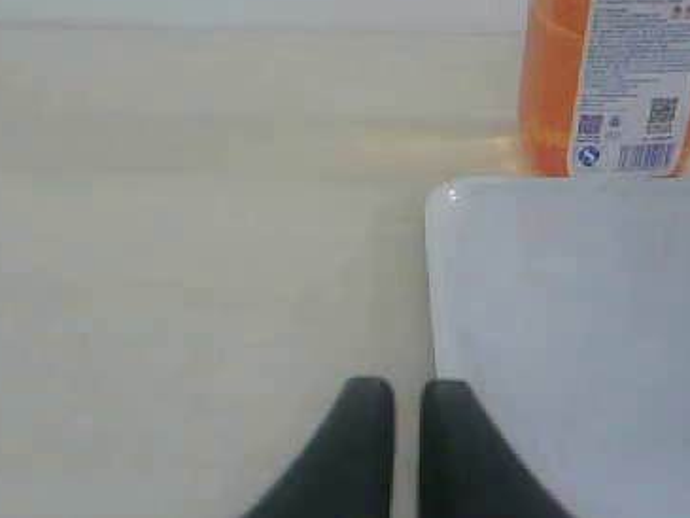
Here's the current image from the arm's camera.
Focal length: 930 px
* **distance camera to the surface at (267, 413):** 358 millimeters
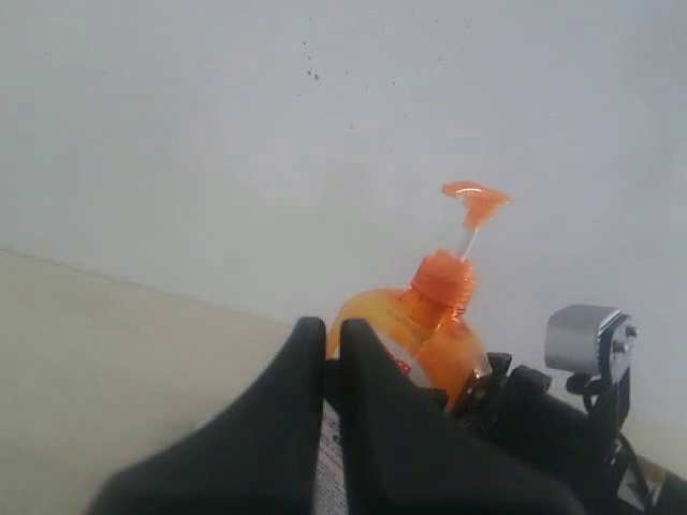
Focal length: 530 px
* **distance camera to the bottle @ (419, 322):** 307 millimeters
